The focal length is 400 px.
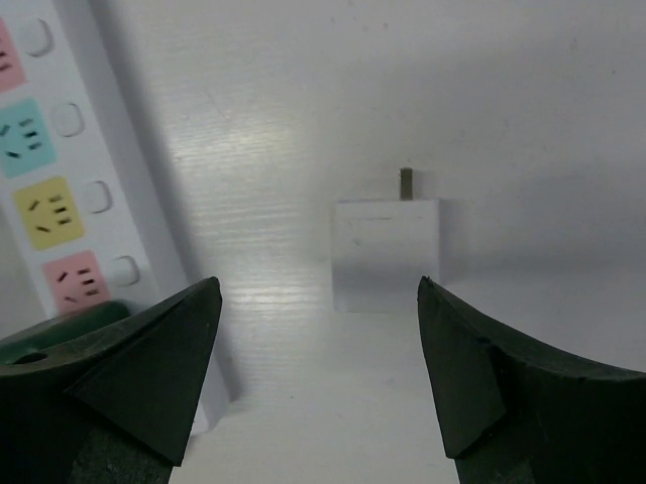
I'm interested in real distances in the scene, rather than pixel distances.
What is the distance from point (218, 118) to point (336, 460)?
220mm

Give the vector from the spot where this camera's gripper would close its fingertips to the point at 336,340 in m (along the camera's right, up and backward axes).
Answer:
(0.008, -0.041, -0.087)

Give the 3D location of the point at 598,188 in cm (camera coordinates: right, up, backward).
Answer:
(13.9, 2.7, -20.5)

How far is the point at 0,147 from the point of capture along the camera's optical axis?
8.30 inches

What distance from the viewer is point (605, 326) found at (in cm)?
21.5

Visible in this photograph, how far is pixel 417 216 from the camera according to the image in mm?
189

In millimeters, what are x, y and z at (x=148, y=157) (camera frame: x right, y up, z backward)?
(-108, 49, -233)

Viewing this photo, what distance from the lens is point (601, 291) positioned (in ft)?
0.697

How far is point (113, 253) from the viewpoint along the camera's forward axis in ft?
0.698

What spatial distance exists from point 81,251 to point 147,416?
6.18 inches

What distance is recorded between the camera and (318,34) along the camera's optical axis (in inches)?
8.27

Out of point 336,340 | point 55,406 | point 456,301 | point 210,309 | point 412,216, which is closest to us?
point 55,406

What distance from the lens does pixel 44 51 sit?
19.8 cm

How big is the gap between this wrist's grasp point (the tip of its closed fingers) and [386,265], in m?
0.056

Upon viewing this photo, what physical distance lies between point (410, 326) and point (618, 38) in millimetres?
180

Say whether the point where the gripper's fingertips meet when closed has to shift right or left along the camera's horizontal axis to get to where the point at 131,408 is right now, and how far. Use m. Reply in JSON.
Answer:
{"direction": "left", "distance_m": 0.038}

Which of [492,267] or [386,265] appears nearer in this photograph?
[386,265]

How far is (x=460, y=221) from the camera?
0.216 m

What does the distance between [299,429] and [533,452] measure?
8.19 inches

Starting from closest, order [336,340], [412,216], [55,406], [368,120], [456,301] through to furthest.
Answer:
[55,406] → [456,301] → [412,216] → [368,120] → [336,340]

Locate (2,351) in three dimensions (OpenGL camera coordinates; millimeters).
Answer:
(-136, -46, -162)

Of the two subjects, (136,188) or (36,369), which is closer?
(36,369)

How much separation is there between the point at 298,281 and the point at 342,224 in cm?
5.5

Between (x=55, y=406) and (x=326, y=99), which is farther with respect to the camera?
(x=326, y=99)

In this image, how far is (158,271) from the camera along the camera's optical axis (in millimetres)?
215

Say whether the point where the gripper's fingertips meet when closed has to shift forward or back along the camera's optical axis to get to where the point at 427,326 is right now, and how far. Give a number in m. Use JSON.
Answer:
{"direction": "back", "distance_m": 0.018}

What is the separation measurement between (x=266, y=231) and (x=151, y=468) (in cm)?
14.8
